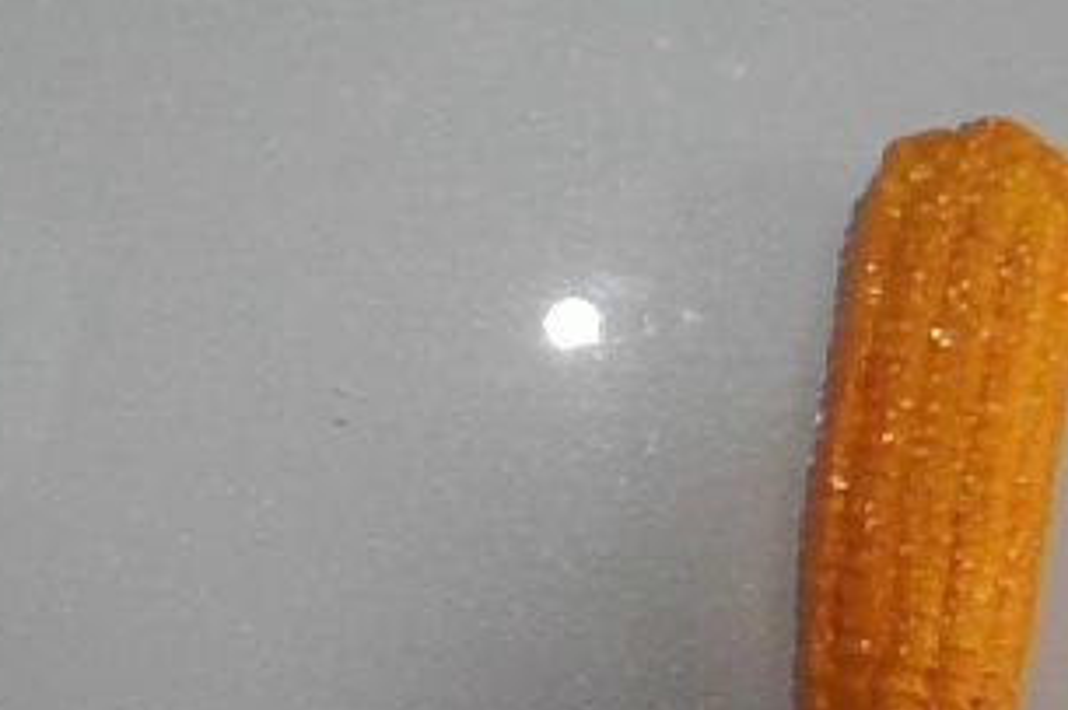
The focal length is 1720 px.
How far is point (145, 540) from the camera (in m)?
0.340
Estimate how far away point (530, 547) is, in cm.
33.3
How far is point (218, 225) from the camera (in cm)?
36.9
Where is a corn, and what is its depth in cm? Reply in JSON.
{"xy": [978, 236], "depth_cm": 29.8}
